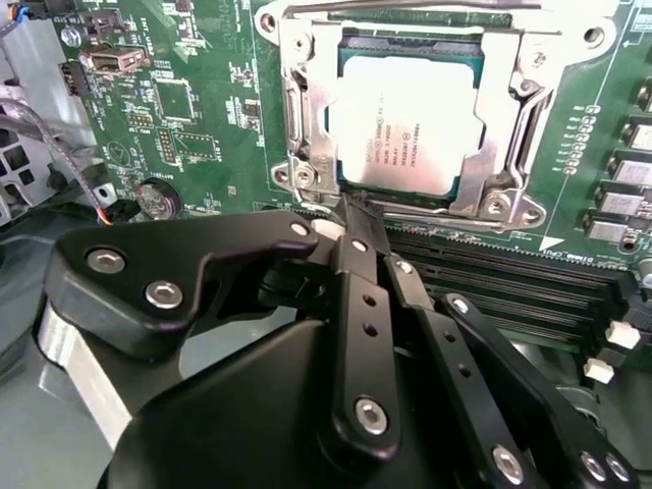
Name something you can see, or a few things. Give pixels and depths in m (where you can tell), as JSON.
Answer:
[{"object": "thin metal lever", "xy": [408, 5]}, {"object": "cpu cover", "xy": [491, 153], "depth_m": 0.125}, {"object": "green board", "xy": [195, 92], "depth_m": 0.155}]

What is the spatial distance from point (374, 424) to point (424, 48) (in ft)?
0.333

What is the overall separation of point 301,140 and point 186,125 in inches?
2.13

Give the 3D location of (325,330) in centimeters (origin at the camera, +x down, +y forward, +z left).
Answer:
(1.9, 8.9, 0.0)

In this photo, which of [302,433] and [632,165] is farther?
[632,165]

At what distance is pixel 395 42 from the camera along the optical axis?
4.61 inches

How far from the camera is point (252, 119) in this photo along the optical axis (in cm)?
15.4

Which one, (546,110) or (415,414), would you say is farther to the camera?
(546,110)

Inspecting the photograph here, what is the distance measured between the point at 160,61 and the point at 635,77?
0.155 meters

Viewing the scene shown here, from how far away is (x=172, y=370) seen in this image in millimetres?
70

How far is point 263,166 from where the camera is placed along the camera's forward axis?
6.50 inches

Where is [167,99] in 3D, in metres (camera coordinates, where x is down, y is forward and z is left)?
(-0.058, 0.161, 0.063)

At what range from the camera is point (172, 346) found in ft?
0.228

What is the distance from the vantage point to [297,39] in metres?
0.125

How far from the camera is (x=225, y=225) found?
99 mm

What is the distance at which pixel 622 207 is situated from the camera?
12.1 centimetres

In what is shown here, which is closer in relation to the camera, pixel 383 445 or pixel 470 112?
pixel 383 445

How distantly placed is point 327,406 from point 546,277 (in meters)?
0.117
